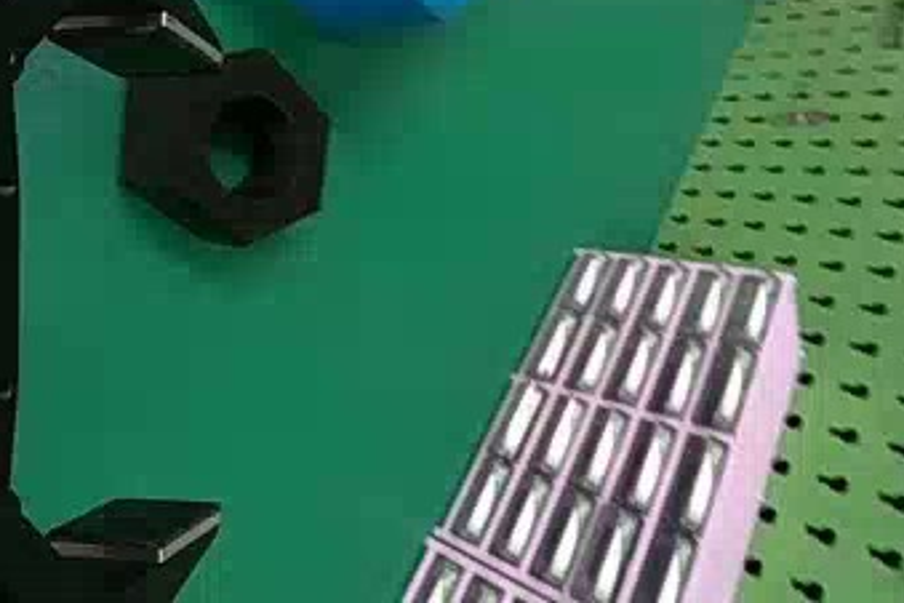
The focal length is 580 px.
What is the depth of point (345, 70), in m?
0.37
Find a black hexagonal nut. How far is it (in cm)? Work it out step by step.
Position in the image: (249, 97)
Endpoints: (225, 60), (225, 244)
Apparent span = 244 - 60 = 184 px
True span ~ 8.8 cm
Depth = focal length * true span / apparent span = 580 * 8.8 / 184 = 27.7 cm
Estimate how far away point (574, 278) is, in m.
0.61
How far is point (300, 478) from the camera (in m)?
0.39
